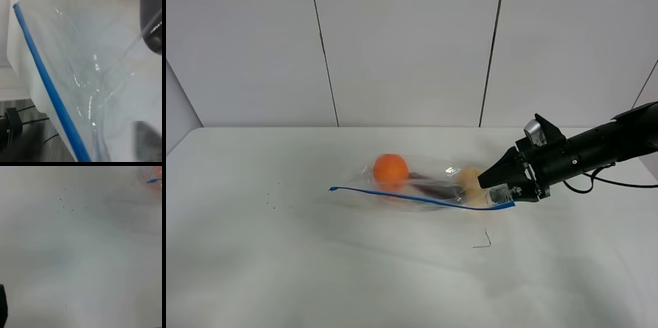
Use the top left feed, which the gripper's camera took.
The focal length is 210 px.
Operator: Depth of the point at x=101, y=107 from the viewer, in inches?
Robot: 13.1 in
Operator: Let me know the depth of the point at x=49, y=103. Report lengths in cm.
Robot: 51.2 cm
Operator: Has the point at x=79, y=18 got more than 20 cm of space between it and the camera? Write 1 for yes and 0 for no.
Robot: 1
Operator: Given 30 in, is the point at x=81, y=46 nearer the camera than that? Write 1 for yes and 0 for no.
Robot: 1
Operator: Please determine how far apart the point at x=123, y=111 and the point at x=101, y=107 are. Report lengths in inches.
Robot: 1.8 in
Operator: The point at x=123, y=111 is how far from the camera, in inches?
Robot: 11.7 in
